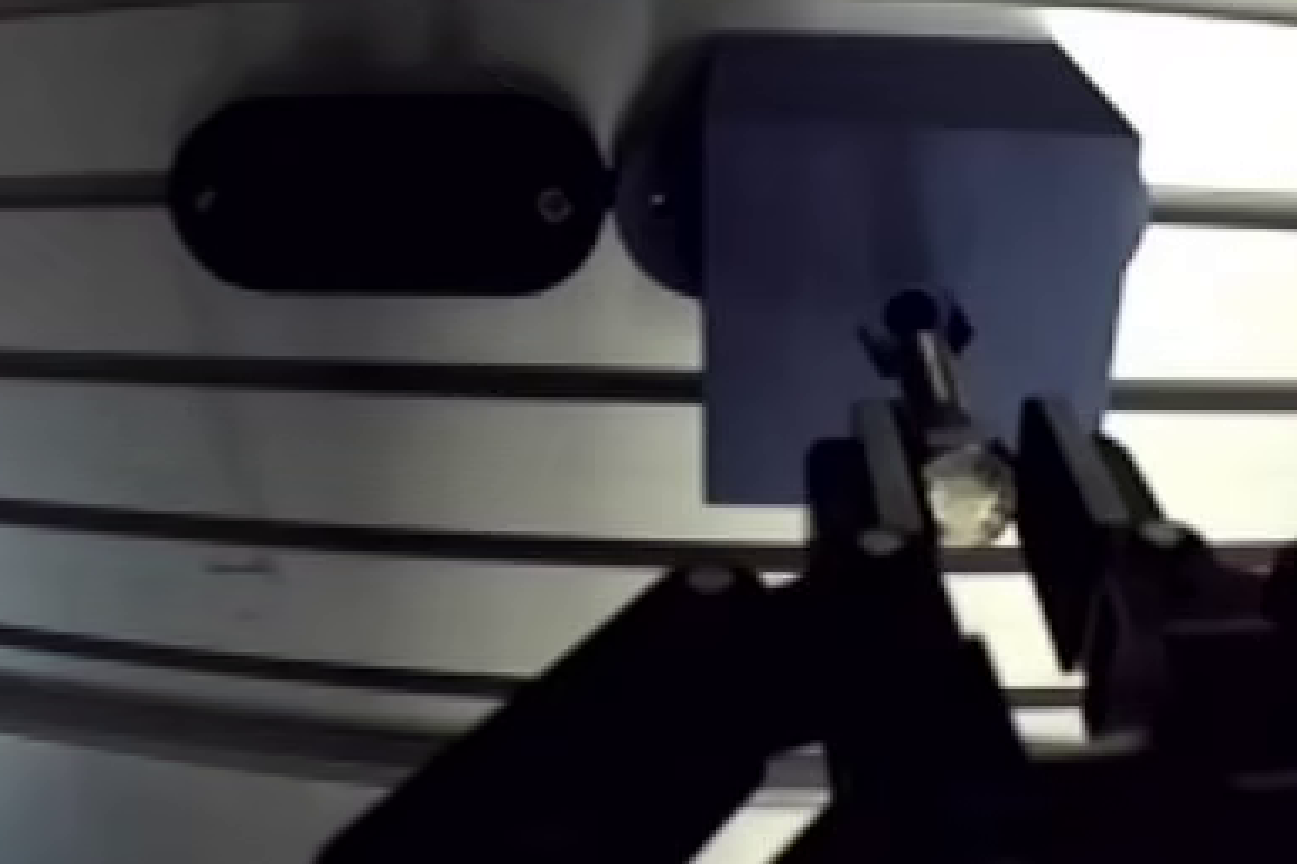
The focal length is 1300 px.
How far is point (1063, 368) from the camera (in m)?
0.226
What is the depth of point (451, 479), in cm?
32.5
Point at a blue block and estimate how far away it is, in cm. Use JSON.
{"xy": [918, 159], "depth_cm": 21.2}
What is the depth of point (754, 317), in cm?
22.4
